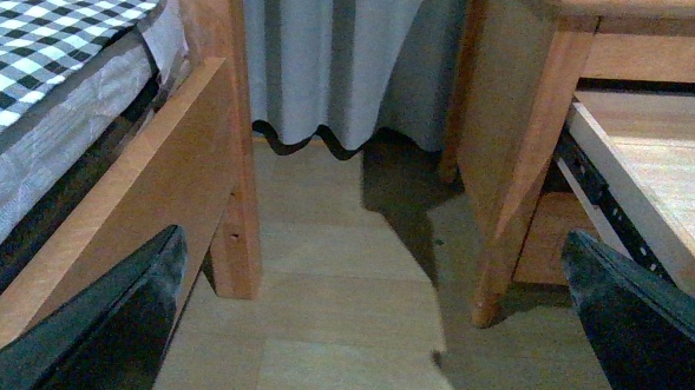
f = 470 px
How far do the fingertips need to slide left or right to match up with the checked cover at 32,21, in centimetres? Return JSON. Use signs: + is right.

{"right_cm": -19.9}

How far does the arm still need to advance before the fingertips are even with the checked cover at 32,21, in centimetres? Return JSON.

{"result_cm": 22.2}

